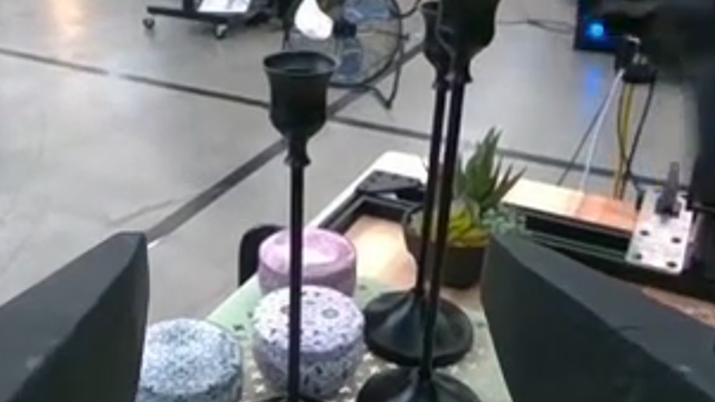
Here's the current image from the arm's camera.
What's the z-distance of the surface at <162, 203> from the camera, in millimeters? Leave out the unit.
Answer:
2289
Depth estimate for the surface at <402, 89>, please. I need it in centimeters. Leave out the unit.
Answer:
305.6
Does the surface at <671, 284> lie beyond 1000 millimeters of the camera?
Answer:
No.
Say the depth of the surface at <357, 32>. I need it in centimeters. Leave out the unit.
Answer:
340.0
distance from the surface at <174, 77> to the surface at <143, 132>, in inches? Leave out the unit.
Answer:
19.8
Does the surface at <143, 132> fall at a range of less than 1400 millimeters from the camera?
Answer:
No.
